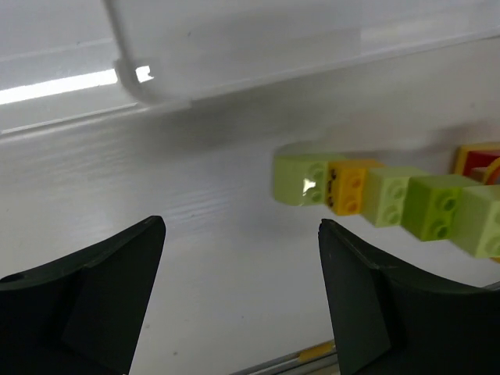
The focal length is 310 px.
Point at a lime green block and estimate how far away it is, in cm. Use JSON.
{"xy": [433, 195], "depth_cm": 15.9}
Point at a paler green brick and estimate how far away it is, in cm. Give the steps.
Pixel: (299, 175)
Edges: (309, 154), (309, 205)
Span in pixels = 205 - 154 = 51 px
True span: about 3.5 cm
Depth = focal length * true span / span in pixels = 310 * 3.5 / 51 = 21.3 cm
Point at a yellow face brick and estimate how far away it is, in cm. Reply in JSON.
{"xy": [346, 173], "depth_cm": 18.6}
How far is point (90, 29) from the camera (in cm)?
16.1
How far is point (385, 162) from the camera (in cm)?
23.5
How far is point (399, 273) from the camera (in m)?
0.08
